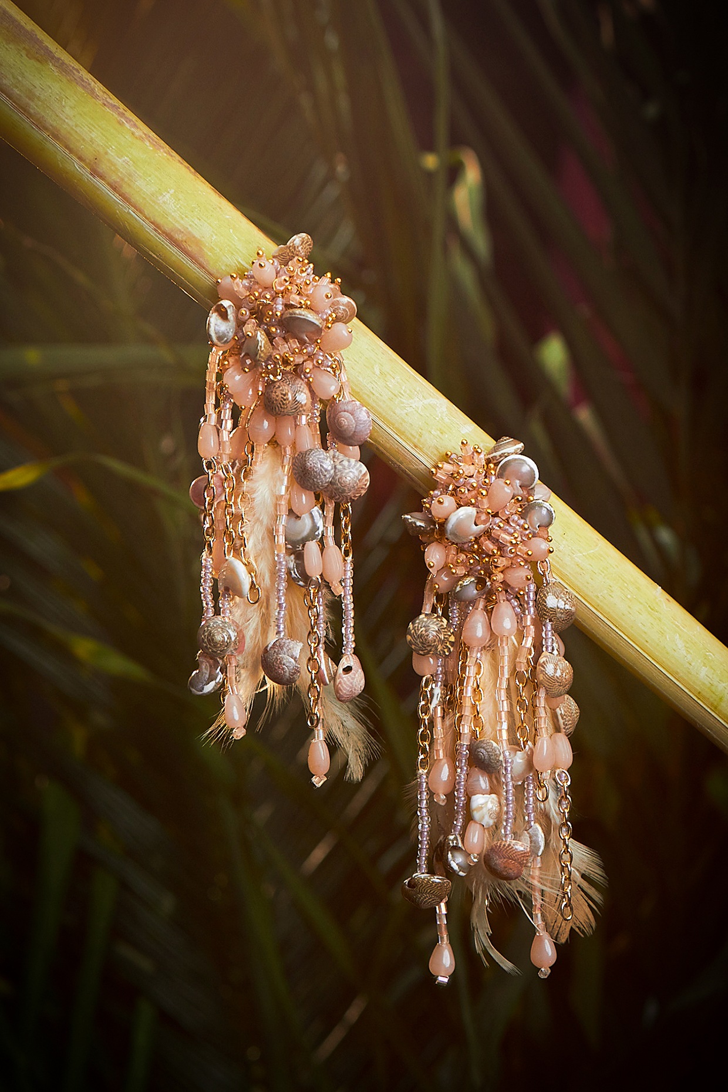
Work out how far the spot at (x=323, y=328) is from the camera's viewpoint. ~14.6 centimeters
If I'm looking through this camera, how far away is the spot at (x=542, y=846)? ~16.8 centimeters
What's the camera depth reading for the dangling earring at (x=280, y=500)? ~15.7 centimeters
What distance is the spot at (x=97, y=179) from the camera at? ~13.6 centimeters
